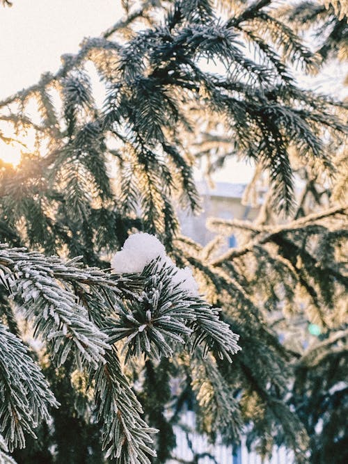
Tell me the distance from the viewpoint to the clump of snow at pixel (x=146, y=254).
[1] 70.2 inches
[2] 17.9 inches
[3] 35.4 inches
[2]
